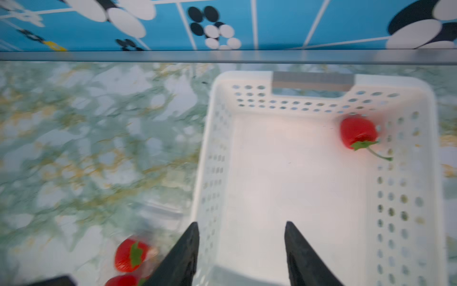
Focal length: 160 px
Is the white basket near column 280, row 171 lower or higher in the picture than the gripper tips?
In the picture, the white basket near column 280, row 171 appears higher than the gripper tips.
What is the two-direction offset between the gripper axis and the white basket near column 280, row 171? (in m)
Move 0.059 m to the right and 0.050 m down.
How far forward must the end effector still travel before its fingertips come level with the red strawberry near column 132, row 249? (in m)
0.073 m along the approach axis.
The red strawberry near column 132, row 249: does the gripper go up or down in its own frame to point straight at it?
Move down.
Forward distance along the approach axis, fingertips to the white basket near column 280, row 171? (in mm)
The white basket near column 280, row 171: 122 mm.
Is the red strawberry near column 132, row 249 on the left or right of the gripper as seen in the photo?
The answer is left.
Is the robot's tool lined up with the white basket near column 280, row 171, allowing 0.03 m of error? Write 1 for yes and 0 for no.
0
